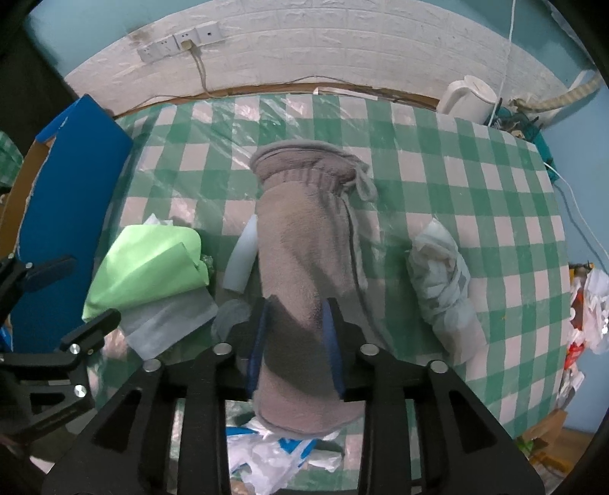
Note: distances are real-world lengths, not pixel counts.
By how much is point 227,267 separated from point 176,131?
17.9 cm

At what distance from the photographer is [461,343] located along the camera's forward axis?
0.459 ft

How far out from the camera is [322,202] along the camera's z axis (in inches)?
5.85

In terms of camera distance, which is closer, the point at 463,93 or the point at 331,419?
the point at 331,419

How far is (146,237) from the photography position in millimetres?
165

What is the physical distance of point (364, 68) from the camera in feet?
1.91

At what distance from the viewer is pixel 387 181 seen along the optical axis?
8.39 inches

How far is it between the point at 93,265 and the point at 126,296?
0.389 ft

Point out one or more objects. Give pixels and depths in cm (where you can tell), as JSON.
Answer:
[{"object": "bundled pale cloth", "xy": [442, 282], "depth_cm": 14.8}, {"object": "light green cloth", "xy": [152, 262], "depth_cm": 16.0}, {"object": "taupe fleece garment", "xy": [304, 248]}]

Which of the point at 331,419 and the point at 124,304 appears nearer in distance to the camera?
the point at 331,419

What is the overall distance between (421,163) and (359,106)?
92mm

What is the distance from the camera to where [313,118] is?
0.733 ft

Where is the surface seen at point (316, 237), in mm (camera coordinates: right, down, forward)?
(13, -5, 143)

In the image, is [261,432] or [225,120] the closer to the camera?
[261,432]

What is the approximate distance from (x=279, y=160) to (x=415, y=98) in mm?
820

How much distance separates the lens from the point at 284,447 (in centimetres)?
11.2

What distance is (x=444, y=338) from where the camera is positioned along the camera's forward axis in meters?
0.15

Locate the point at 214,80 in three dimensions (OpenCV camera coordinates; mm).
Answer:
(-296, -613, 674)
